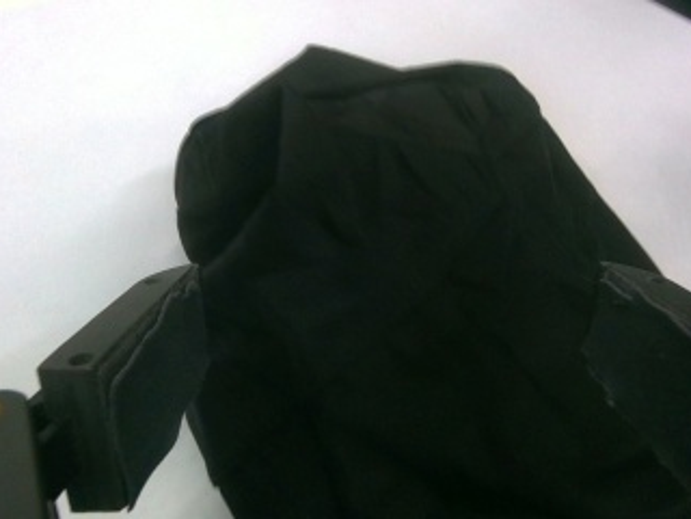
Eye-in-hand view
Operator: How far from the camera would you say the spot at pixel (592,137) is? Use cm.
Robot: That's 28.3 cm.
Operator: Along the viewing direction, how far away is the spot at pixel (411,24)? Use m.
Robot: Looks like 0.326 m.
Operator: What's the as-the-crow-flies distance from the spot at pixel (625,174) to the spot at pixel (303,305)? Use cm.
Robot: Roughly 20.9 cm in a straight line.
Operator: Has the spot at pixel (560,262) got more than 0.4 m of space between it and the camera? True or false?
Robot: false
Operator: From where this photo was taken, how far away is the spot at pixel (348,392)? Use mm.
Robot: Depth: 169 mm.
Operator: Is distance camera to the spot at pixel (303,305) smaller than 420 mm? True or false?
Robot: true
